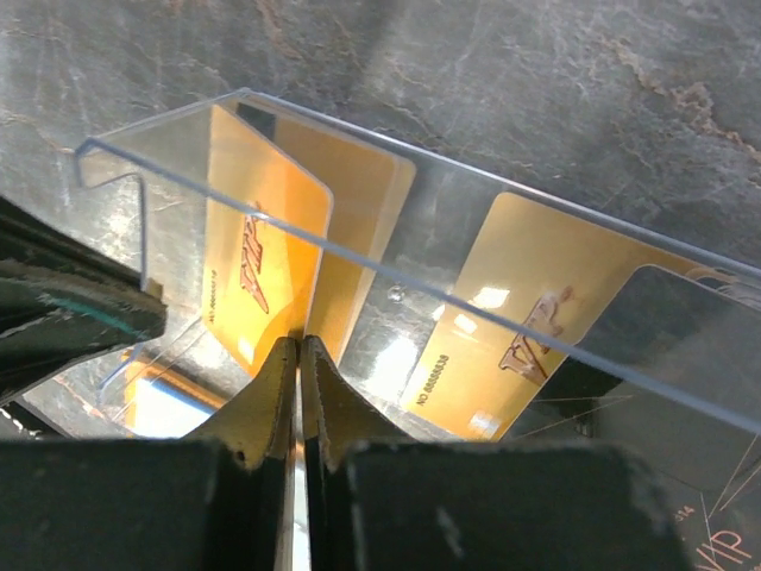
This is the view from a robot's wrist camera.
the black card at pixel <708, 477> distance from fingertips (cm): 12.4
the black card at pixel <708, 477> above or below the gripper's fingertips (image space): below
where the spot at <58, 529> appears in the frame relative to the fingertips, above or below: below
